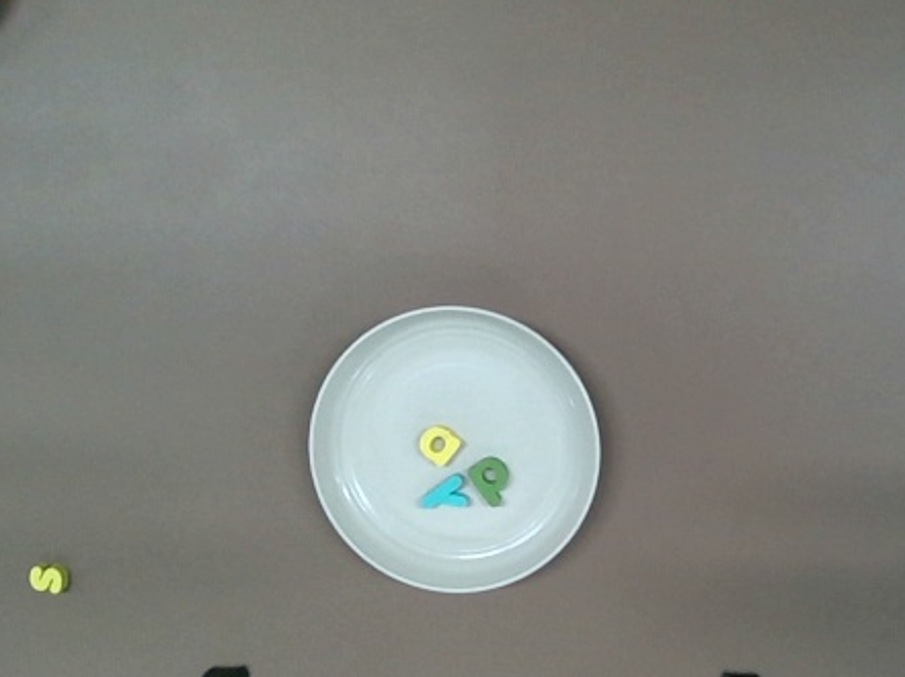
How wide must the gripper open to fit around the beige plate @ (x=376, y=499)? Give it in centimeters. About 19.9 cm.
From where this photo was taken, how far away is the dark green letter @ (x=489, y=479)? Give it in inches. The dark green letter @ (x=489, y=479) sits about 21.9 in away.
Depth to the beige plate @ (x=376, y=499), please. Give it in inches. The depth is 22.1 in.
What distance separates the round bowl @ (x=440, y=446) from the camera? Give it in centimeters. Close to 55.5 cm.
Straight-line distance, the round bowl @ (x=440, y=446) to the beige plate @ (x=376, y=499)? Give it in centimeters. Roughly 6.0 cm.
